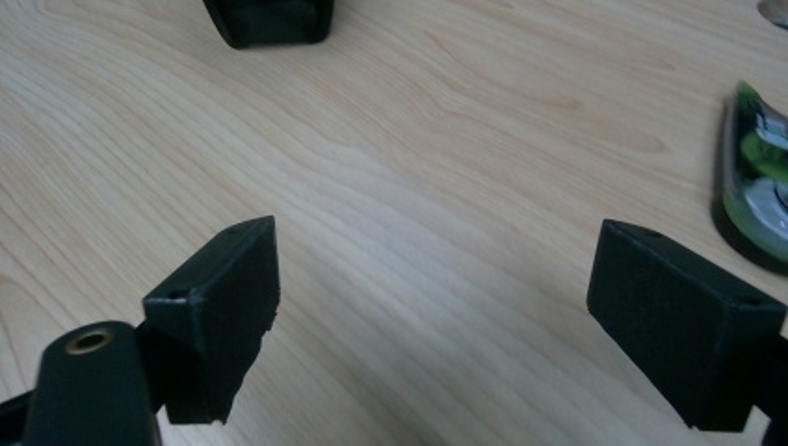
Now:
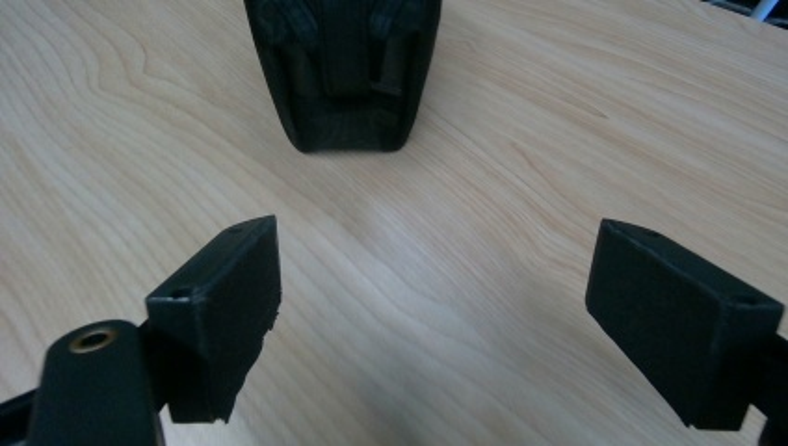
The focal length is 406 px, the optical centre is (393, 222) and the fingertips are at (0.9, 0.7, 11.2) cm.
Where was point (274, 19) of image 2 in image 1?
out of view
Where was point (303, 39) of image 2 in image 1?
out of view
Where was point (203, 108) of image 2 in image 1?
[146, 21]
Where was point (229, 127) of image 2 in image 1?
[170, 35]
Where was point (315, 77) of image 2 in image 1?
out of view
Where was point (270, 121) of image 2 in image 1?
[207, 28]
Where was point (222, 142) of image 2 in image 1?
[163, 46]
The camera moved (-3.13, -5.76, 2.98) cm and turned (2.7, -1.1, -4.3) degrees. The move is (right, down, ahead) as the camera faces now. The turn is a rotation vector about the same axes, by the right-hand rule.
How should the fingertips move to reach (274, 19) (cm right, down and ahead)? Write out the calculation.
Match in image 1: out of view, so can't triangulate
Depth: about 15.3 cm
Right of the camera = (x - centre x) * depth / focal length = (274 - 393) * 15.3 / 406 = -4.5 cm
Down from the camera = (y - centre y) * depth / focal length = (19 - 222) * 15.3 / 406 = -7.7 cm
From the fingertips = (right, down, depth) - fingertips = (-4.5, -7.7, 15.3) - (0.9, 0.7, 11.2) = (-5.4, -8.4, 4.1) cm
Between the fingers? no
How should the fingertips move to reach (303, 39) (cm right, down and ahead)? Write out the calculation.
Match in image 1: out of view, so can't triangulate
Depth: about 15.6 cm
Right of the camera = (x - centre x) * depth / focal length = (303 - 393) * 15.6 / 406 = -3.5 cm
Down from the camera = (y - centre y) * depth / focal length = (39 - 222) * 15.6 / 406 = -7.0 cm
From the fingertips = (right, down, depth) - fingertips = (-3.5, -7.0, 15.6) - (0.9, 0.7, 11.2) = (-4.4, -7.7, 4.4) cm
Between the fingers? no
